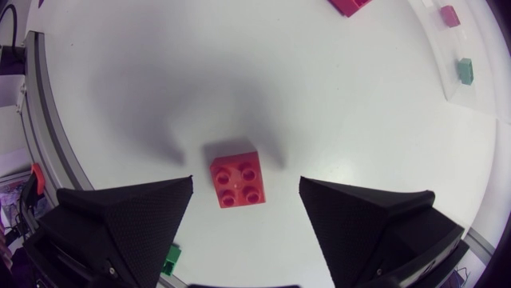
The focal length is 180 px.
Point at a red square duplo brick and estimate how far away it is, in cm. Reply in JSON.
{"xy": [235, 169], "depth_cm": 11.1}
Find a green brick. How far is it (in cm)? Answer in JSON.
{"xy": [172, 256], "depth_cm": 12.8}
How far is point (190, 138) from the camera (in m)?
0.13
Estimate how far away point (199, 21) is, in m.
0.11
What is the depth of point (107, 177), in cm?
13.4
